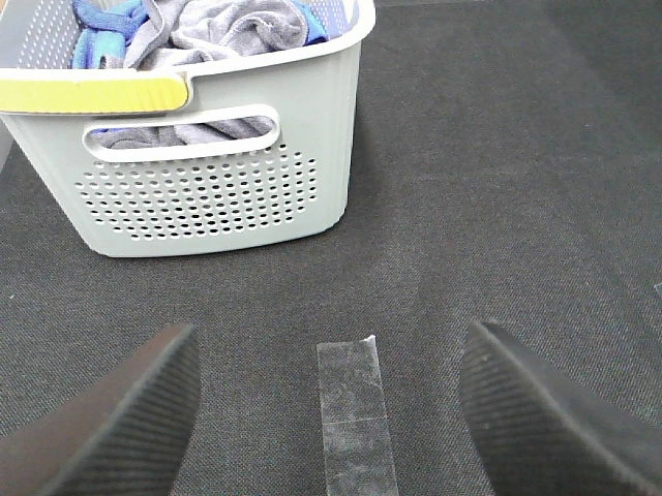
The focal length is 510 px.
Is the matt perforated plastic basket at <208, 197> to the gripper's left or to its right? left
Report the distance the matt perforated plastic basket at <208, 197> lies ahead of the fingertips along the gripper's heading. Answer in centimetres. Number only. 25.8
